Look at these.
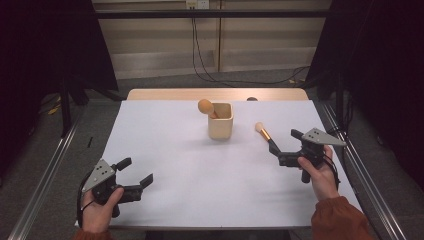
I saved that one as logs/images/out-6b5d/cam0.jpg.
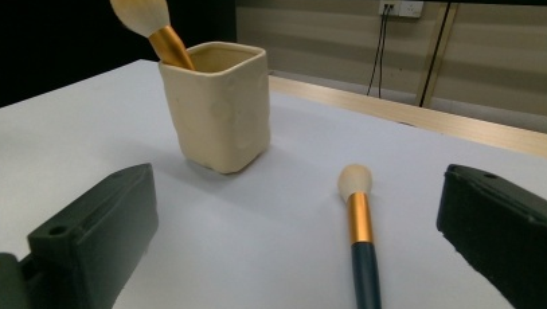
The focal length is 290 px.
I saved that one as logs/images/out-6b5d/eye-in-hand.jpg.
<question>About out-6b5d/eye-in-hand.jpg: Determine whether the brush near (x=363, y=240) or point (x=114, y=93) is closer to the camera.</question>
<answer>the brush near (x=363, y=240)</answer>
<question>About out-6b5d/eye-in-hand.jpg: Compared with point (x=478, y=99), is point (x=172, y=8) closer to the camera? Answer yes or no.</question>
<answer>yes</answer>
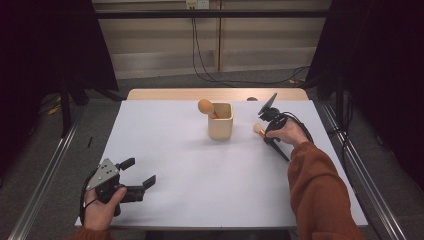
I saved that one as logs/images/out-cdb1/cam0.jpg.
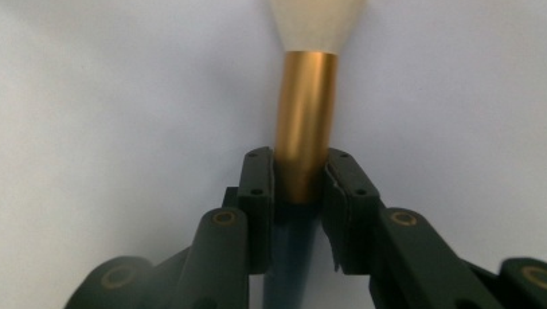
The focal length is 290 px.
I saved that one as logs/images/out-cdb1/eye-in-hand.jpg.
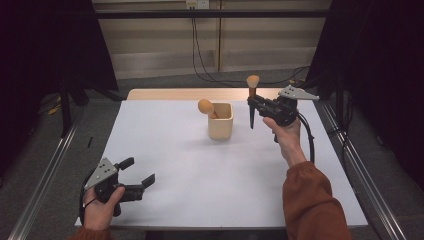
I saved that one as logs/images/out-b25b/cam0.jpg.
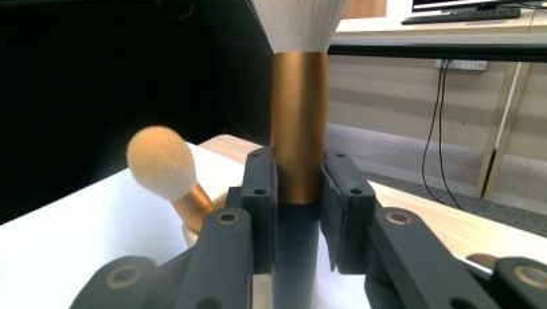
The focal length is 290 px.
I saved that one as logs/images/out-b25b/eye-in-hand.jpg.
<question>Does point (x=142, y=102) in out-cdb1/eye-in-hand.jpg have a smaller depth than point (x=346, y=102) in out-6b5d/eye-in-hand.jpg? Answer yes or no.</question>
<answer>yes</answer>
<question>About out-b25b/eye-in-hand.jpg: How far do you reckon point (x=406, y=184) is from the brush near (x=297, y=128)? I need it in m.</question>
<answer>about 1.560m</answer>
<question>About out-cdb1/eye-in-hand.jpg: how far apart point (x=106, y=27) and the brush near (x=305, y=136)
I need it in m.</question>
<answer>about 0.081m</answer>
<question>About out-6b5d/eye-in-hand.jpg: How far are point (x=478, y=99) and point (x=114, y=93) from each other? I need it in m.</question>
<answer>about 1.410m</answer>
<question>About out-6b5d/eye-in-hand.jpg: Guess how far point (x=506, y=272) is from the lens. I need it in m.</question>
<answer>about 0.066m</answer>
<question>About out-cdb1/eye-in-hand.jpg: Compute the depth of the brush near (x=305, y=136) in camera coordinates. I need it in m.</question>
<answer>about 0.077m</answer>
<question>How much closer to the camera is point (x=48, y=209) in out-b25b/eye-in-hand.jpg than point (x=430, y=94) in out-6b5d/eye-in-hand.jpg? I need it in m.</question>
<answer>0.914m</answer>
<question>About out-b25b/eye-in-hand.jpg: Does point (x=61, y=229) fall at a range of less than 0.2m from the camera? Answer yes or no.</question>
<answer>no</answer>
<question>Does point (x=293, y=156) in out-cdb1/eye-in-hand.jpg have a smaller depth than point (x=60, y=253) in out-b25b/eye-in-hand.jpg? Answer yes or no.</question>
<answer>yes</answer>
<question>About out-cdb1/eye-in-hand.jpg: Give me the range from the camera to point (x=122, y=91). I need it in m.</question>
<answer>about 0.104m</answer>
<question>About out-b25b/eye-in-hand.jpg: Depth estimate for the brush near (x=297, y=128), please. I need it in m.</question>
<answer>about 0.078m</answer>
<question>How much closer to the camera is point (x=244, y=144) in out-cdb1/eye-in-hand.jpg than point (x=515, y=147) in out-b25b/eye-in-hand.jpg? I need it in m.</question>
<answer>1.053m</answer>
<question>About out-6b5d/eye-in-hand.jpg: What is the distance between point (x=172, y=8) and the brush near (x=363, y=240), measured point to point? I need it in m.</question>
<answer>about 1.121m</answer>
